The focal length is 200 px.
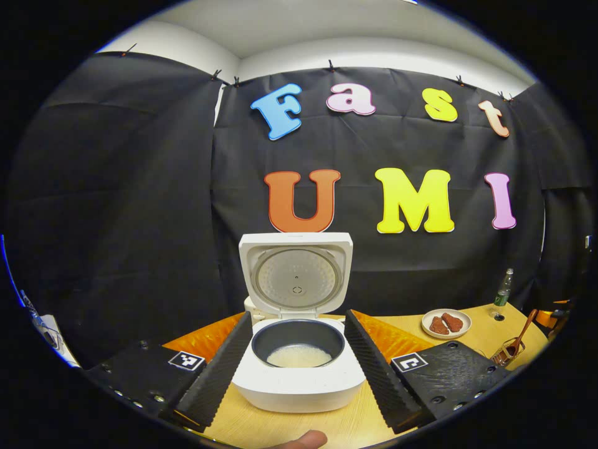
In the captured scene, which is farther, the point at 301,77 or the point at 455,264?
the point at 301,77

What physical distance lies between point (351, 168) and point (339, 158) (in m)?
0.069

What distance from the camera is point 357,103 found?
730mm

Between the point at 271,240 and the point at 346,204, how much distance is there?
19.35 inches

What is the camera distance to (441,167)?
0.671m

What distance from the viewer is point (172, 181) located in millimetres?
656

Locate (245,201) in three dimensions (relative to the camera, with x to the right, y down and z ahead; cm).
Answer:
(-23.1, -11.0, 82.3)

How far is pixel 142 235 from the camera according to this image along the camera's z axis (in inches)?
21.63

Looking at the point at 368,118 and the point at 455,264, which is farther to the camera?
the point at 368,118

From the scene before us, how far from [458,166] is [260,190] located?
0.907 m

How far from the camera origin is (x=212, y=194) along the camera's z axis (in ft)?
2.715

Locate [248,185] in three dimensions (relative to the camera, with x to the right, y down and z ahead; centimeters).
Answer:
(-22.1, -19.2, 82.7)

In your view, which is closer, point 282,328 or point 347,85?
point 282,328

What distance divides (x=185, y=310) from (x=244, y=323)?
0.749 meters

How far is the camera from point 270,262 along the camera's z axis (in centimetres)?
39.6

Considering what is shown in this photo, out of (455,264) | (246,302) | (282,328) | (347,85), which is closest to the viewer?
(282,328)

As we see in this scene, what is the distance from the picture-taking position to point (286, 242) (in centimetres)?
35.5

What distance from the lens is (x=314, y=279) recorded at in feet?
1.335

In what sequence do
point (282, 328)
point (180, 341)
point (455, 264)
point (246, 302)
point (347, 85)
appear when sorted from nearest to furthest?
point (180, 341) → point (282, 328) → point (246, 302) → point (455, 264) → point (347, 85)

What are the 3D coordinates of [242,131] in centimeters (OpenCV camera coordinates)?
(-27.5, -50.5, 83.5)

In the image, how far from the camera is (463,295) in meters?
0.625

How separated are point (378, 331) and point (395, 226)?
2.353 ft

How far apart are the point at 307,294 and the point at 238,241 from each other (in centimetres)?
48.6
